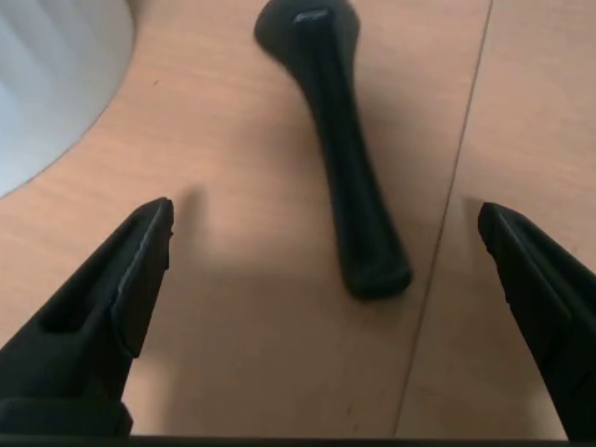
<question>Depth to the spoon at (337, 162), please.</question>
<answer>6.5 in</answer>
<question>distance from camera to point (185, 40)?</question>
<answer>8.3 in</answer>
<question>How far away does point (460, 67) sit from the point where this was shot?</question>
<answer>7.9 in</answer>
<question>depth of point (554, 226)</question>
<answer>6.4 in</answer>
<question>the depth at point (185, 198)?</question>
<answer>6.9 in</answer>
<question>Based on this photo, what's the distance between point (185, 198) and point (345, 220)?</question>
<answer>2.8 in</answer>
<question>Give me the direct distance from point (460, 67) to the spoon at (337, 162).</question>
<answer>3.6 in</answer>
